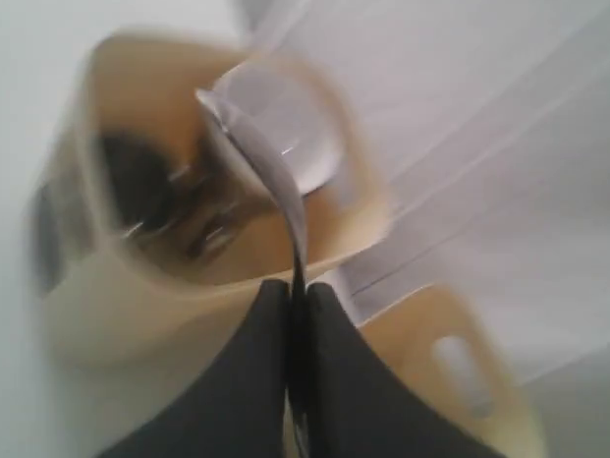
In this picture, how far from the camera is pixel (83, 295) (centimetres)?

About 29.3 centimetres.

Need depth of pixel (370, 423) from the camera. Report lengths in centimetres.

Its depth is about 6.6 centimetres.

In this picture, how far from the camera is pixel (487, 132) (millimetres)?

Roughly 490 millimetres from the viewpoint.

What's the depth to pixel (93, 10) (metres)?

That's 0.550 metres.

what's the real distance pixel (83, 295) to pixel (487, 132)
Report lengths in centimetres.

I get 39.8 centimetres.

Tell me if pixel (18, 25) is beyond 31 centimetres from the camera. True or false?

true

